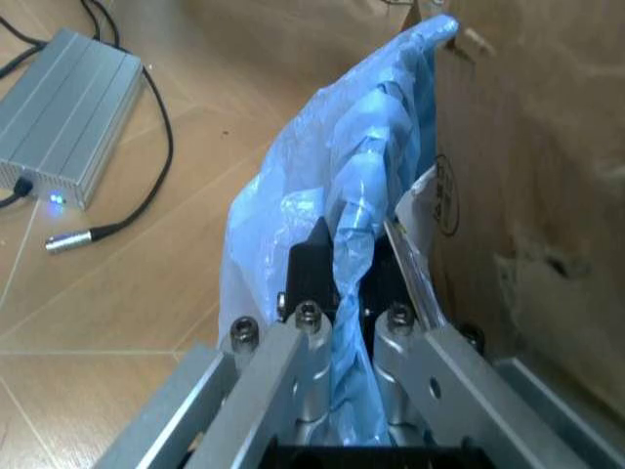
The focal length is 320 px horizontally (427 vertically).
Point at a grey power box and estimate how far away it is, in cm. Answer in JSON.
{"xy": [68, 112], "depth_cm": 48.4}
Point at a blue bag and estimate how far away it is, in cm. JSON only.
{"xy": [284, 225], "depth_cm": 14.5}
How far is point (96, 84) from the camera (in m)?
0.527
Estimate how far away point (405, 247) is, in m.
0.113
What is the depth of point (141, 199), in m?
0.508
